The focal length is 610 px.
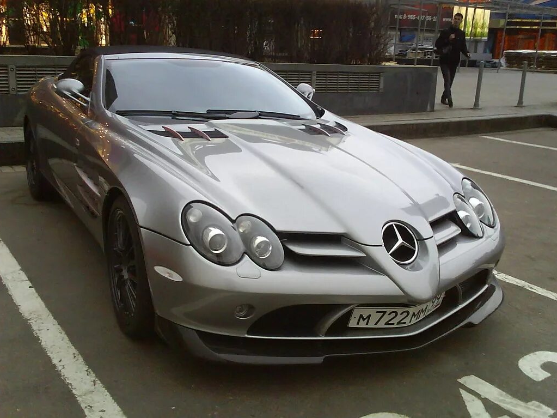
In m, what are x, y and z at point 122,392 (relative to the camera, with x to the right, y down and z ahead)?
(-0.65, 0.77, 2.56)

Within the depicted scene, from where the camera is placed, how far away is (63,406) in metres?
2.45

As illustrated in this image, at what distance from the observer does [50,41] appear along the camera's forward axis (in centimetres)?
844

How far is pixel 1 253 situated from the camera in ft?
13.5

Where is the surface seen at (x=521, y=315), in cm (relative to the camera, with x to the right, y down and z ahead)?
(138, 60, 348)

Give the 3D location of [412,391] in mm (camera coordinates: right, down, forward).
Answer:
(584, 789, 2663)

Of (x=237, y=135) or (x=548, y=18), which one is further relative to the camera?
(x=548, y=18)

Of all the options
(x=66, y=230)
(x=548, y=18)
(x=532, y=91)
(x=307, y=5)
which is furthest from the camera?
(x=548, y=18)

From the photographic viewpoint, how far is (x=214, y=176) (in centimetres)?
277

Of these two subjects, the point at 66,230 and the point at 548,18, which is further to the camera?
the point at 548,18

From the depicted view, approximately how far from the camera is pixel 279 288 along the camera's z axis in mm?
2354

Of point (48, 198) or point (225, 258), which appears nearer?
point (225, 258)

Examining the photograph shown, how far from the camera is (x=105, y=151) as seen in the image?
324 centimetres

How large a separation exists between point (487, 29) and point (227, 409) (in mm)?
26370

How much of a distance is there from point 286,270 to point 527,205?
425 centimetres

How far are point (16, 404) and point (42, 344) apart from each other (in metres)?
0.50

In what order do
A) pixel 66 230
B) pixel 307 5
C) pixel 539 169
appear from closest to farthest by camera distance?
pixel 66 230
pixel 539 169
pixel 307 5

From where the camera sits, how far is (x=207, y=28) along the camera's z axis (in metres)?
9.41

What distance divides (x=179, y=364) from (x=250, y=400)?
0.41m

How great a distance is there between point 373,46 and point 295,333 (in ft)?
30.6

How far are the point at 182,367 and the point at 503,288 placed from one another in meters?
2.16

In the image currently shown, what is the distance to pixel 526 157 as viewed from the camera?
8.53 meters

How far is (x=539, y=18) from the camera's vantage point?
31102 millimetres
